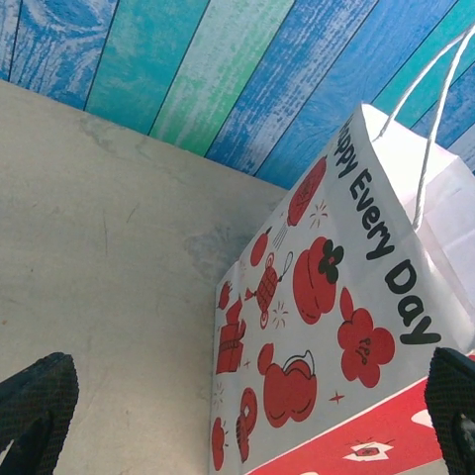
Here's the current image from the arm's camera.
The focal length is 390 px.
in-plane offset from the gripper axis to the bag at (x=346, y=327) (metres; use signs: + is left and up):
[-0.054, -0.070]
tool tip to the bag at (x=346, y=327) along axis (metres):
0.101
